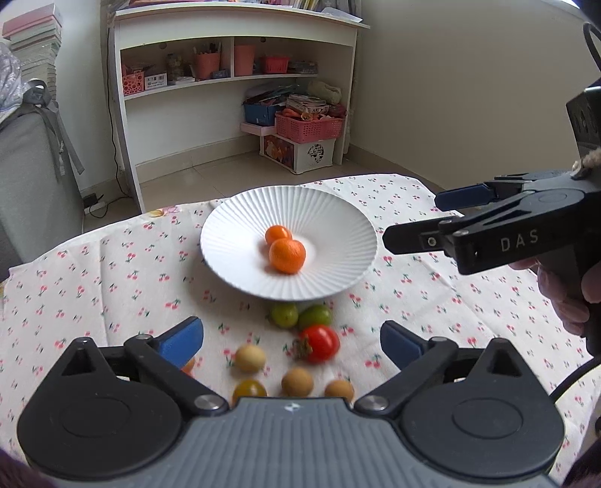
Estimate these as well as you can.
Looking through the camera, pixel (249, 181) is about 1.20 metres away.
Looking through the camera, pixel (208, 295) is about 0.30 metres away.
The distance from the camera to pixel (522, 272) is 0.35 metres.
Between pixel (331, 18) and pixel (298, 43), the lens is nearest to pixel (331, 18).
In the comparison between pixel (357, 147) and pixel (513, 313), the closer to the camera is pixel (513, 313).
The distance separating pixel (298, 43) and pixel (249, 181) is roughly 0.81 metres.
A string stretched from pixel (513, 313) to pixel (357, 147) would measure 1.21 metres.
